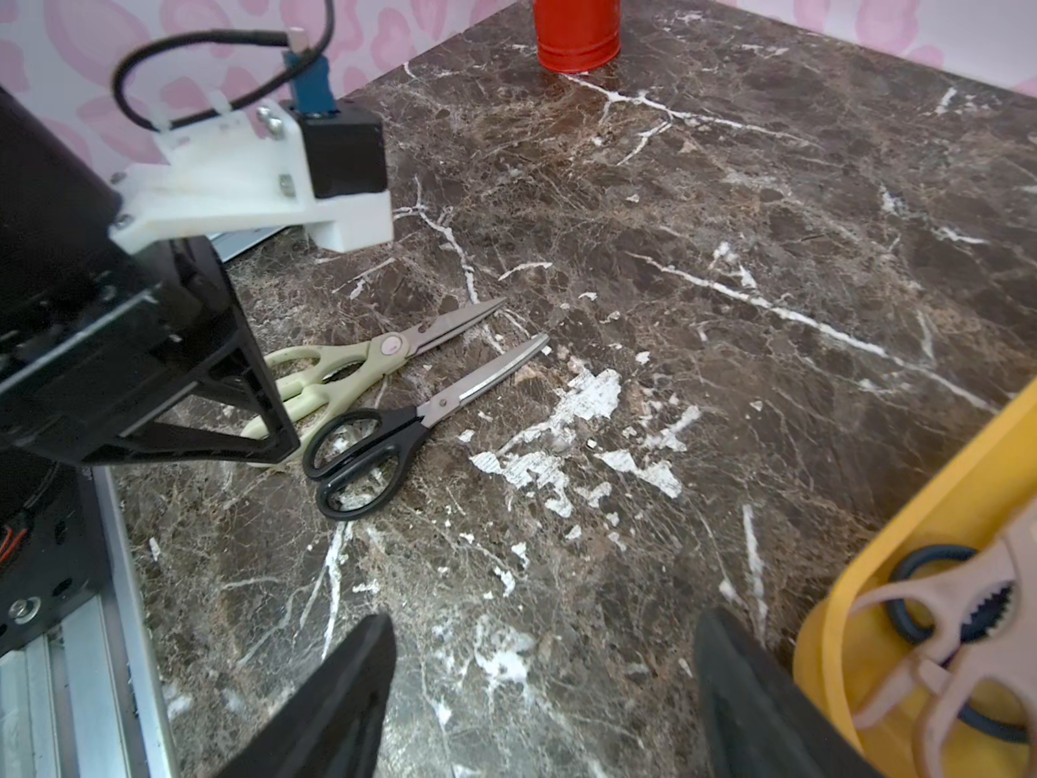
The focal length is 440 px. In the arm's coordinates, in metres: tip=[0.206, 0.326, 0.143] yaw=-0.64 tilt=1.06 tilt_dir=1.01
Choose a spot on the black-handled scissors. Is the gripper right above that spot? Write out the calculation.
Black-handled scissors: pixel (405, 425)
Where the gripper would land: (576, 673)
Error right in the picture ≈ -0.100 m
Error up in the picture ≈ 0.121 m
Picture right, in the arm's axes = (cos(yaw), sin(yaw)) = (cos(-0.64), sin(-0.64)) = (0.802, -0.597)
Picture up, in the arm's axes = (-sin(yaw), cos(yaw)) = (0.597, 0.802)
Move = error right · picture right + error up · picture up = -0.100 · (0.802, -0.597) + 0.121 · (0.597, 0.802) = (-0.008, 0.157) m
Target = tip + move = (0.206, 0.326) + (-0.008, 0.157) = (0.198, 0.483) m
Length of the move = √((-0.008)² + 0.157²) = 0.157 m
Lined up (within 0.02 m)? 0.157 ≥ 0.02, so no
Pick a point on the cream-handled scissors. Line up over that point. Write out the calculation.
Cream-handled scissors: pixel (379, 354)
Where the gripper would land: (576, 673)
Error right in the picture ≈ -0.125 m
Error up in the picture ≈ 0.171 m
Picture right, in the arm's axes = (cos(yaw), sin(yaw)) = (cos(-0.64), sin(-0.64)) = (0.802, -0.597)
Picture up, in the arm's axes = (-sin(yaw), cos(yaw)) = (0.597, 0.802)
Move = error right · picture right + error up · picture up = -0.125 · (0.802, -0.597) + 0.171 · (0.597, 0.802) = (0.002, 0.212) m
Target = tip + move = (0.206, 0.326) + (0.002, 0.212) = (0.208, 0.538) m
Length of the move = √(0.002² + 0.212²) = 0.212 m
Lined up before moving (within 0.02 m)? 0.212 ≥ 0.02, so no
